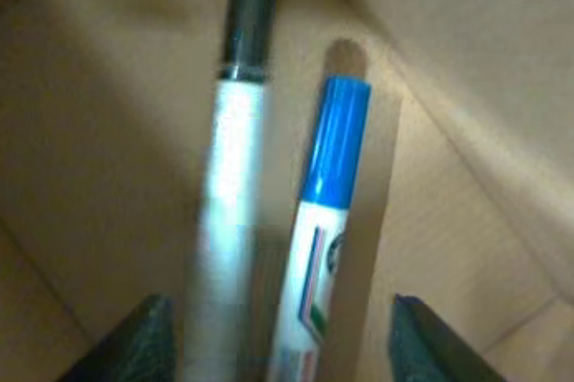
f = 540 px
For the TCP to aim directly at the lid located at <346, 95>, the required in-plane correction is 0.018m right and 0.012m up.
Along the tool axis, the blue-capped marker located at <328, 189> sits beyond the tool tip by 0.064m.
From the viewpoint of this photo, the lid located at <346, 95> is 0.160m away.
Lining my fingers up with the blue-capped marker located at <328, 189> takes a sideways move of 0.013m right.
